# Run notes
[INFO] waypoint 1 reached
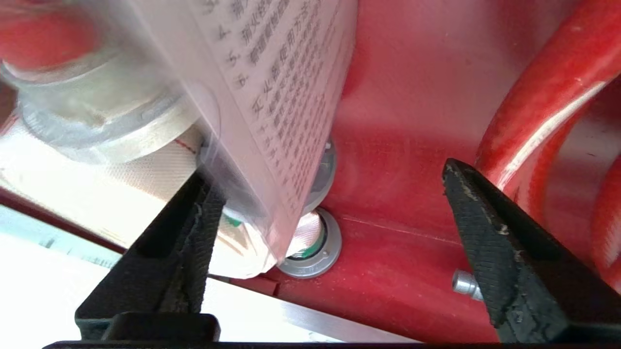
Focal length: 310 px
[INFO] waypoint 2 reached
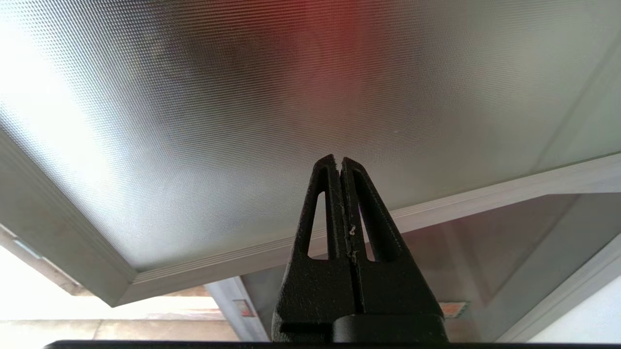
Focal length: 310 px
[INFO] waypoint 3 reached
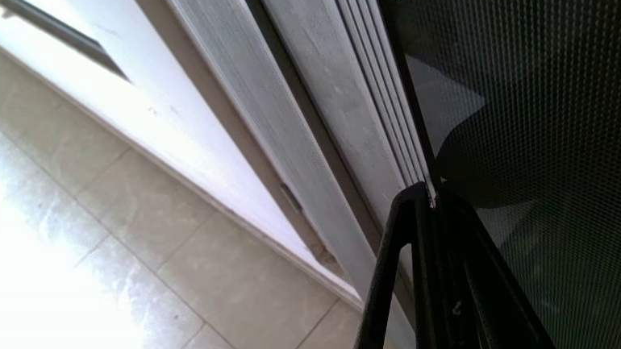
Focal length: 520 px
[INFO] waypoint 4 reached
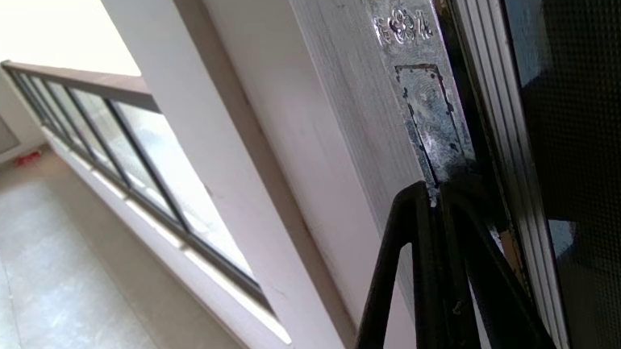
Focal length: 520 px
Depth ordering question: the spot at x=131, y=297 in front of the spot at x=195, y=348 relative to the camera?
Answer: No
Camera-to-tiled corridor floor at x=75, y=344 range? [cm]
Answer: About 306.5 centimeters
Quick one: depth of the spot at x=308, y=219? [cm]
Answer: About 88.6 centimeters
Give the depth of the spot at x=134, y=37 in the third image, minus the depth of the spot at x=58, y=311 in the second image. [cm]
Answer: -22.4 centimeters
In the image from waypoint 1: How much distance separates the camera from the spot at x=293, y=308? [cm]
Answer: About 40.2 centimeters
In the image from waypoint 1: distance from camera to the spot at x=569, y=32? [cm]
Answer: About 10.1 centimeters
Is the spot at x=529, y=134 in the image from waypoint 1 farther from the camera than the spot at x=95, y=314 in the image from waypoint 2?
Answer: No
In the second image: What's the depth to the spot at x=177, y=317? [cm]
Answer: About 113.9 centimeters
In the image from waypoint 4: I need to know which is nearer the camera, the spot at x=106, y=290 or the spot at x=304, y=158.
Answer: The spot at x=304, y=158
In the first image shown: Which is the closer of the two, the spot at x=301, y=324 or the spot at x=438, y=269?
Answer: The spot at x=301, y=324
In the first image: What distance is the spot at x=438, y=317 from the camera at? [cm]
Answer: About 43.1 centimeters
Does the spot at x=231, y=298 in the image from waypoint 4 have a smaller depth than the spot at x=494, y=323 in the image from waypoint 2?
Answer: No
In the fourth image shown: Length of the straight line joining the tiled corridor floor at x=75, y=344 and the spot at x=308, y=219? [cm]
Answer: About 268.0 centimeters
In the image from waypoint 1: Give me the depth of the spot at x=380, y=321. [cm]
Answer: About 42.9 centimeters
